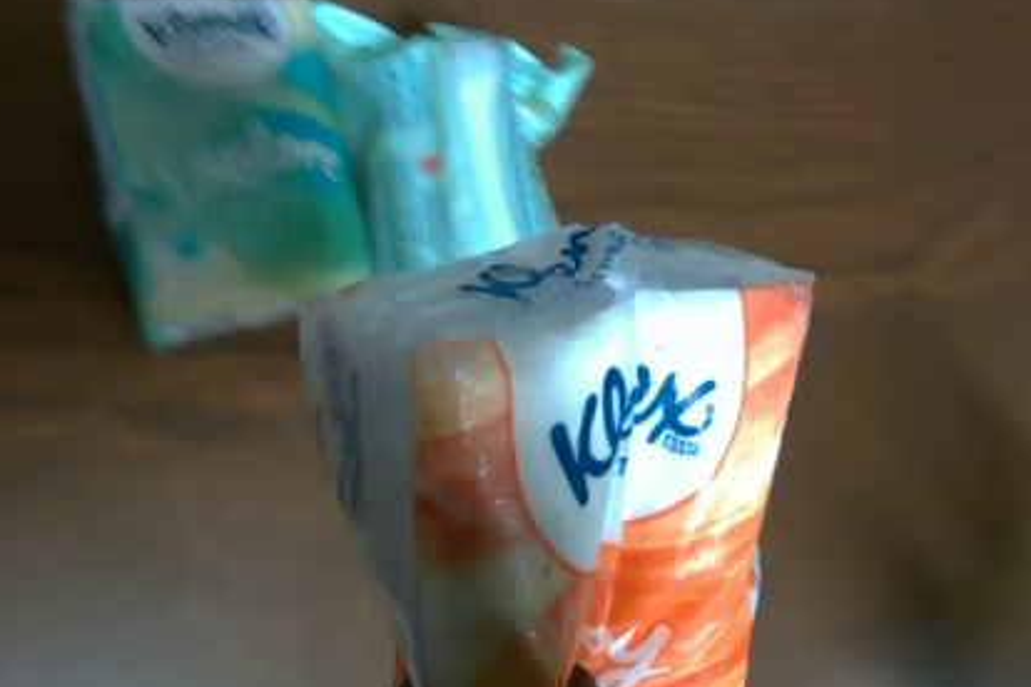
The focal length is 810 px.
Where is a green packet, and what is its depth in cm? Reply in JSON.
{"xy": [207, 83], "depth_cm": 17.7}
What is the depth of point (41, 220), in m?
0.19
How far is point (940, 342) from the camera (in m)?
0.38
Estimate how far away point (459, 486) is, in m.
0.07
